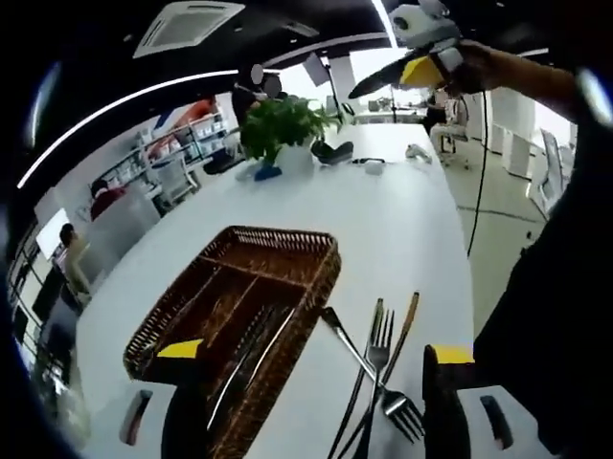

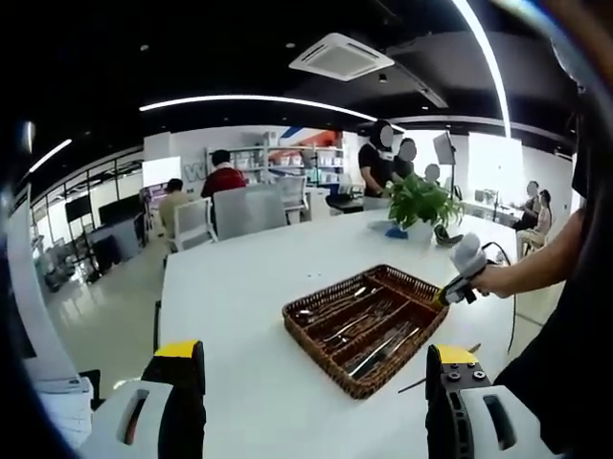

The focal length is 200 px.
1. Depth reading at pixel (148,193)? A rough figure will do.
About 111 in
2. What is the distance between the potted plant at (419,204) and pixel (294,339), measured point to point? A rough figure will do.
About 29 in
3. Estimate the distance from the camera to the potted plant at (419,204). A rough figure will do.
About 31 in
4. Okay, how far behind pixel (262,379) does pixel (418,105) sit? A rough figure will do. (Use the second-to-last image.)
About 82 in
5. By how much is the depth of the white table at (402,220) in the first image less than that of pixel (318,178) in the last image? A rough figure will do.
162 in
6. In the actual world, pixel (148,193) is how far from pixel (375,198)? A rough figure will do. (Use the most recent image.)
About 158 in
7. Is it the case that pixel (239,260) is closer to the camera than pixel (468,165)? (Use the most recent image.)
Yes
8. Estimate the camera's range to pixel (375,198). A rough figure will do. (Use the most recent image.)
About 66 in
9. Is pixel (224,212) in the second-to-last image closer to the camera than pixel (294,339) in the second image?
No
